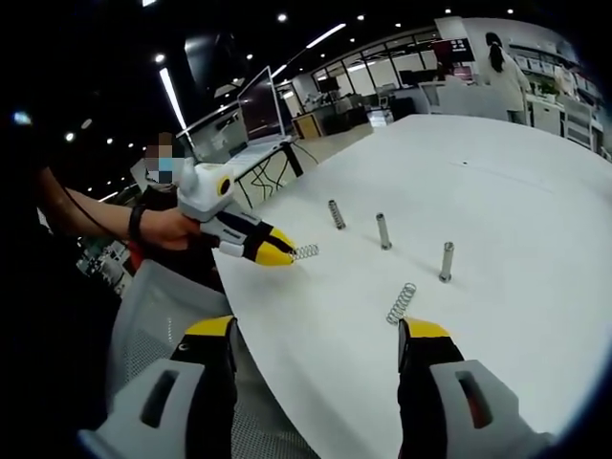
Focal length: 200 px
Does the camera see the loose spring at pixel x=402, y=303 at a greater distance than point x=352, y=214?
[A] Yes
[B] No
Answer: B
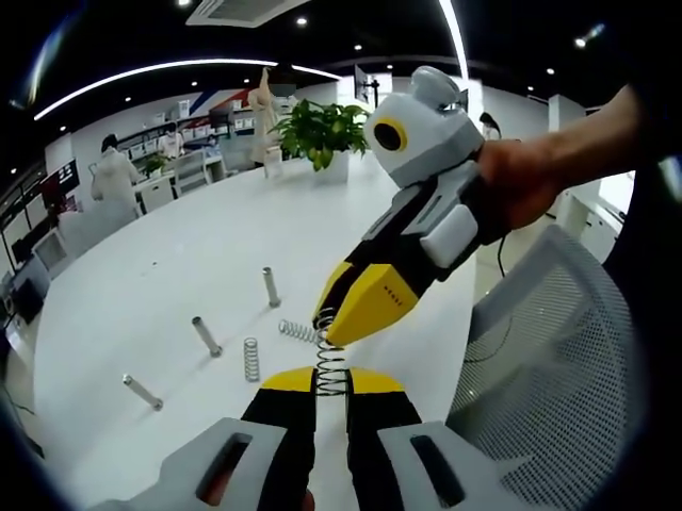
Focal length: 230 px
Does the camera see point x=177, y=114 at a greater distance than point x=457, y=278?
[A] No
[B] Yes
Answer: B
